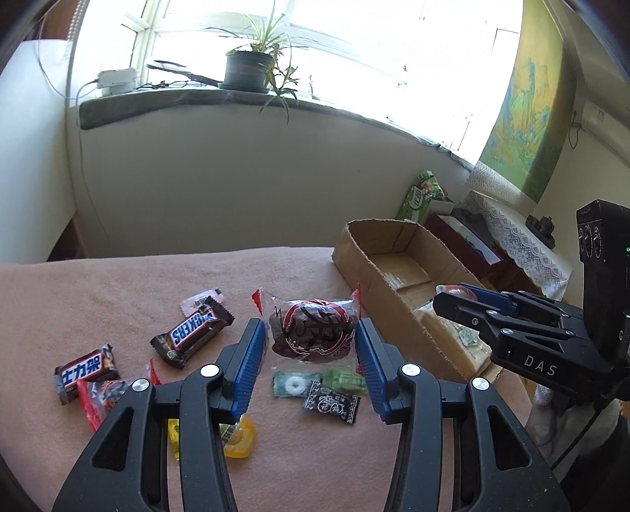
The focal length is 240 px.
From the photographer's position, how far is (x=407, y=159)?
783 millimetres

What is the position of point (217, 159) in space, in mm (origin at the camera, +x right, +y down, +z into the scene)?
(-242, -268, 563)

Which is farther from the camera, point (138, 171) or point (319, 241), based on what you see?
point (319, 241)

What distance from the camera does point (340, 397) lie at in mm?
188

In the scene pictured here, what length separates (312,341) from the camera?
4.37 inches

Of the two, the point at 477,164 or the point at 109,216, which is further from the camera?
the point at 477,164

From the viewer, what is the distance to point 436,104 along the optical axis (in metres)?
1.394

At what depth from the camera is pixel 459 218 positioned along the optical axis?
91.9 cm

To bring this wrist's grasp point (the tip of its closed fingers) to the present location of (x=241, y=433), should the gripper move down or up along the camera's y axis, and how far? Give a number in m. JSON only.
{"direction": "down", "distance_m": 0.093}

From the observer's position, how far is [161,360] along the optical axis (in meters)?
0.178

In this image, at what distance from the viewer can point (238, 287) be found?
0.883 feet

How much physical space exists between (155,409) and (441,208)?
101.3cm

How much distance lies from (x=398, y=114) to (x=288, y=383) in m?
1.783

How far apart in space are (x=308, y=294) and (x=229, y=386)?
21.8 cm

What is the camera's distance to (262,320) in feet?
0.379

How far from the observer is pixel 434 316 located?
9.98 inches

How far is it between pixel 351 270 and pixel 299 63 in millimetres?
1314

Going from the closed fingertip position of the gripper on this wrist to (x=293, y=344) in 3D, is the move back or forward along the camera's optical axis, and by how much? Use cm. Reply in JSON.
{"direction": "back", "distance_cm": 2.0}

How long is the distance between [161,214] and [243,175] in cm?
26.2

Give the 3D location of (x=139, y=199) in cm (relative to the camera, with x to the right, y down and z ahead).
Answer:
(-47.0, -17.1, 53.1)

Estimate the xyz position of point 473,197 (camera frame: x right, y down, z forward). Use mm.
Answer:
(841, -330, 1011)

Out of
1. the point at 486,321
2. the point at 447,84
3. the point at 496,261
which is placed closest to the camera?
the point at 486,321

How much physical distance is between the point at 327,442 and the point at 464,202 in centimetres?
125.8

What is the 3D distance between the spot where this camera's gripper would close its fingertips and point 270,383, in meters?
0.103

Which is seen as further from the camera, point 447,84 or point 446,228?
point 447,84

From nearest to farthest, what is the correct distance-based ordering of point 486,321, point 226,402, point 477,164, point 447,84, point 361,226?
point 226,402 < point 486,321 < point 361,226 < point 477,164 < point 447,84

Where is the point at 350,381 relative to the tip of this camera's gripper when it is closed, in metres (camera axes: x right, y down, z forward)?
(0.038, 0.078, 0.075)
